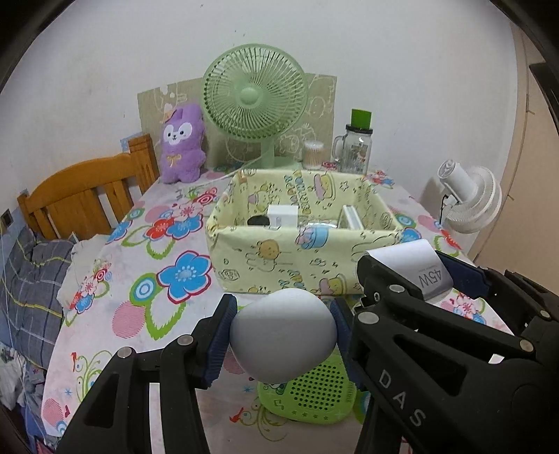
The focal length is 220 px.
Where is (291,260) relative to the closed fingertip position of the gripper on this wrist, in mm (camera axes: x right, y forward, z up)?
(10, 74, 20)

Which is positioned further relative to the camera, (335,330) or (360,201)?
(360,201)

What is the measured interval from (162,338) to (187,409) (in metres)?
0.203

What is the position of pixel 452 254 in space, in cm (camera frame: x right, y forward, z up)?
(31.2, 30.2, -2.0)

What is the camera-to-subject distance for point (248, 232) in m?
0.186

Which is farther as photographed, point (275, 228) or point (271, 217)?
point (271, 217)

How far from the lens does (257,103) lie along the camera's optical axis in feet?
1.093

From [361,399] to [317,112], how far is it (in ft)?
2.167

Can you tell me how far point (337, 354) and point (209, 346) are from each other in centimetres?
16.3

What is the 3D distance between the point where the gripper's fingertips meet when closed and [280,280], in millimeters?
98

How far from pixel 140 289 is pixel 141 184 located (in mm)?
472

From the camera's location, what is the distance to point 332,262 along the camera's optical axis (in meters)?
0.207

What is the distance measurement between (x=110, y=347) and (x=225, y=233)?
20.9 cm

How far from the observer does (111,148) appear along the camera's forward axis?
0.495 meters

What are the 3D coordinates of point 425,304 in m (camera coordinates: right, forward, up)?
(0.054, 0.066, -0.023)

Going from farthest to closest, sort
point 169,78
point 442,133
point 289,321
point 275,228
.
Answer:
1. point 442,133
2. point 169,78
3. point 275,228
4. point 289,321

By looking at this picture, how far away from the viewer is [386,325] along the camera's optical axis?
0.195 feet

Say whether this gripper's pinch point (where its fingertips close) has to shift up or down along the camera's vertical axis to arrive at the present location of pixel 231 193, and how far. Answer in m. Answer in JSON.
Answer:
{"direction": "up", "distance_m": 0.098}

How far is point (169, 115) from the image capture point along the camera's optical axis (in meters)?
0.456

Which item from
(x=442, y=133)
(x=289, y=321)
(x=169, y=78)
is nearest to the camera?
(x=289, y=321)

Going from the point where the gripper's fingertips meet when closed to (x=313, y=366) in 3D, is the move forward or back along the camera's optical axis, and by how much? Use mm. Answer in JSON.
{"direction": "back", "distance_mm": 40}

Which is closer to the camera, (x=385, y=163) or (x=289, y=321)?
(x=289, y=321)

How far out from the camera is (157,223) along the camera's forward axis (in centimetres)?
37.5

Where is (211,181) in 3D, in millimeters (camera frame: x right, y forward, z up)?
(-179, 514, 162)

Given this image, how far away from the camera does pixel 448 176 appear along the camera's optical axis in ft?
1.754

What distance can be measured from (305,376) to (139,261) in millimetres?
294

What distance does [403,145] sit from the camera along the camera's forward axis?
2.022 feet
